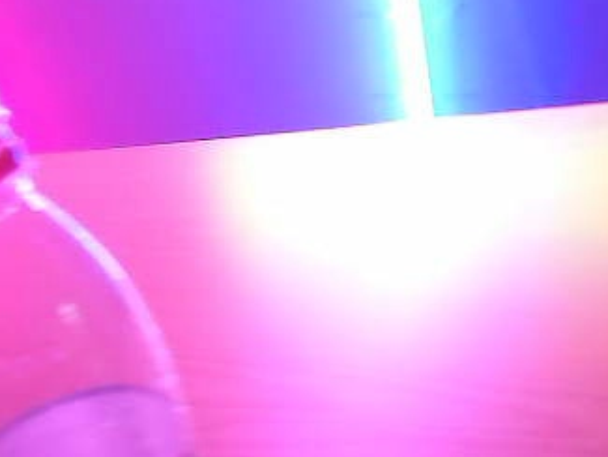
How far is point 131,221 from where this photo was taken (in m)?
0.688

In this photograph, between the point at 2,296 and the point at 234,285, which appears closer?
the point at 2,296

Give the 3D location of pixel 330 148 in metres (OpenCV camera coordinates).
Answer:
(0.022, -0.068, 0.737)

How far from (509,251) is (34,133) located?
201.6 cm

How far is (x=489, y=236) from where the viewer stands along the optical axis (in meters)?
0.541

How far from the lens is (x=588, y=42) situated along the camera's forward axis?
177.1cm

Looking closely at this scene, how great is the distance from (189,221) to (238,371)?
221mm

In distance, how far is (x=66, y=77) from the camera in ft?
7.161

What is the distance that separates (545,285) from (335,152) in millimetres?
283

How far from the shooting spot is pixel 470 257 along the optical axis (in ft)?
1.720

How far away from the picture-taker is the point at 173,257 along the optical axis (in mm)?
613

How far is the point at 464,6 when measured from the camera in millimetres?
1826

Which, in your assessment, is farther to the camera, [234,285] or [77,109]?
[77,109]

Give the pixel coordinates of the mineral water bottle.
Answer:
(47,427)

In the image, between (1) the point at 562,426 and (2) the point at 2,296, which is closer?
(2) the point at 2,296

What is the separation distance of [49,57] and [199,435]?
1.927m

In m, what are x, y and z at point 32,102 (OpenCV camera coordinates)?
(-0.733, -0.342, 2.264)

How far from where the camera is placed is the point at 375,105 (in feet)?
6.505
